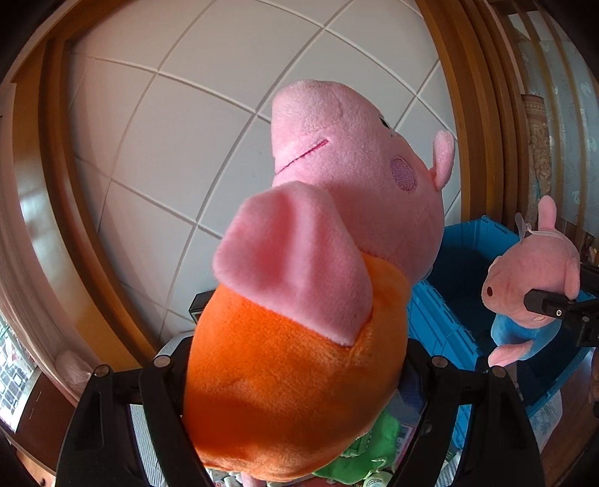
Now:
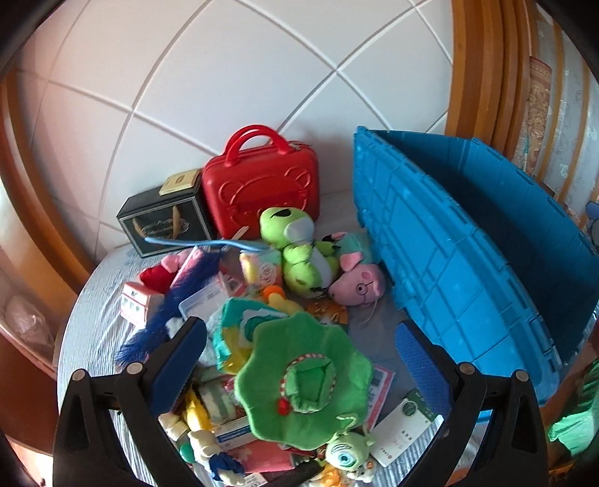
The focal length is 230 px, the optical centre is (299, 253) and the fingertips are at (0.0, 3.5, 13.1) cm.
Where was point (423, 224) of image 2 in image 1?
[429, 324]
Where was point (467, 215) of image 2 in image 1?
[453, 317]
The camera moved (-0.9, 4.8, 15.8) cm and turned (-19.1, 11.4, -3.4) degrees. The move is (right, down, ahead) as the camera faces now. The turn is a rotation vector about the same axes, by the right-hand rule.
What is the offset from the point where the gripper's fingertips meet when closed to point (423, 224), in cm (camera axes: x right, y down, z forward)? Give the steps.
In image 1: (429, 324)
Lens distortion: too large to triangulate
Estimated depth: about 27.6 cm
Right of the camera: about 16.8 cm
Down from the camera: about -3.8 cm
Offset = (right, down, depth) - fingertips = (16.8, -3.8, 27.6) - (0.0, 3.5, 13.1) = (16.8, -7.3, 14.5) cm
If I closed now, would that point be between the fingertips? no
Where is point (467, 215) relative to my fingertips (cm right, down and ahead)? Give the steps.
In image 1: (453, 317)
Lens distortion: large, but it mostly cancels out here
Corrected for the turn = (453, 317) rotated by (19.1, -11.4, 3.4) degrees = (388, 243)
Shift in x = 388 - 467 = -79 px
Pixels from centre = 388 - 299 = 89 px
Depth = (focal length * move right - pixels from centre * move ahead) / shift = (230 * (-0.9) - 89 * 15.8) / (-79) = (-207 - 1406.2) / (-79) = -1613.2 / (-79) = 20.4 cm
Right of the camera: about 18.7 cm
Down from the camera: about -4.1 cm
Offset = (right, down, depth) - fingertips = (18.7, -4.1, 20.4) - (0.0, 3.5, 13.1) = (18.7, -7.6, 7.3) cm
If I closed now, would that point be between the fingertips? no
